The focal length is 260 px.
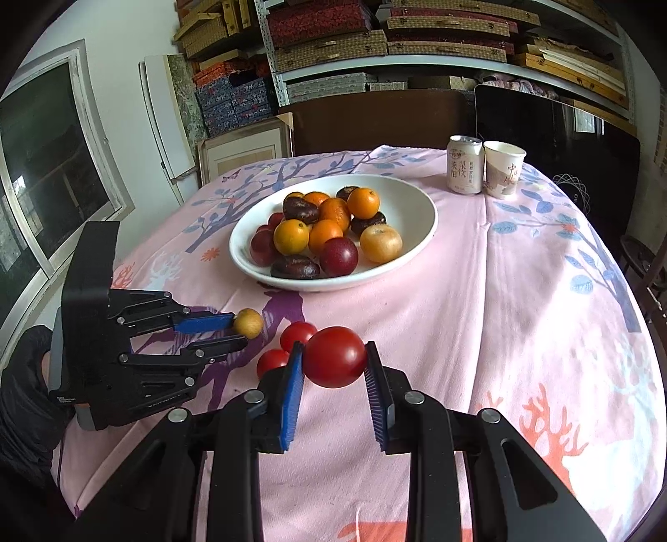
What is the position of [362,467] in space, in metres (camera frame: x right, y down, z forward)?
(0.017, 0.116, 0.133)

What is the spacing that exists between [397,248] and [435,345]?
0.10 meters

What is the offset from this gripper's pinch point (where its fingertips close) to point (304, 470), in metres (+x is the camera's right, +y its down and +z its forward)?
(-0.022, 0.086, 0.007)

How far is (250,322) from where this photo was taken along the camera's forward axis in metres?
0.22

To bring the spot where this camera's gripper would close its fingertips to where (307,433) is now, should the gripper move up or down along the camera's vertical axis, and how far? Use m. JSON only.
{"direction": "down", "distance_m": 0.067}

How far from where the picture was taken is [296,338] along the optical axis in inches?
7.57

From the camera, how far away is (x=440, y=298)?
0.22 metres

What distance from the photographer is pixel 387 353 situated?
196 millimetres

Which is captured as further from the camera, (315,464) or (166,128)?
(166,128)

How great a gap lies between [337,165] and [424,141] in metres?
0.69

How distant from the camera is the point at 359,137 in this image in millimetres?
1047

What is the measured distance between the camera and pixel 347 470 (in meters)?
0.13

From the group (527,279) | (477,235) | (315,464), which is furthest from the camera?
(477,235)

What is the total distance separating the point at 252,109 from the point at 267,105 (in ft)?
0.35

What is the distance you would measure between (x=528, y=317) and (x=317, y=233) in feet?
0.73

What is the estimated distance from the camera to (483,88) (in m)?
0.66

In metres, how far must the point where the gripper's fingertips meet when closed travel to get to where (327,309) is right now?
0.11

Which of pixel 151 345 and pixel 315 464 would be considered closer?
pixel 315 464

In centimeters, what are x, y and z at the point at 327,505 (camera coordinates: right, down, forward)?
(-0.5, 13.6, 11.5)

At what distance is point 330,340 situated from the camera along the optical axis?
0.355ft

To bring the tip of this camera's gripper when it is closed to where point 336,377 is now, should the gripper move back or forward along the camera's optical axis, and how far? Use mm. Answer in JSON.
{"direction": "back", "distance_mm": 25}

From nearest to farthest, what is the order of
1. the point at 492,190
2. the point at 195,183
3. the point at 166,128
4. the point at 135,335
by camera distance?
the point at 135,335
the point at 492,190
the point at 166,128
the point at 195,183

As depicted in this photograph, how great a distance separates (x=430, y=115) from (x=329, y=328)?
1140 millimetres

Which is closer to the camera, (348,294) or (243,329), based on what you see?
(243,329)

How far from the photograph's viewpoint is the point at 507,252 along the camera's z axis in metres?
0.25

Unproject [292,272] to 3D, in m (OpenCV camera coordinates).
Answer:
(-0.039, -0.011, 0.232)

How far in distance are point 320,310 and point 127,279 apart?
0.39m
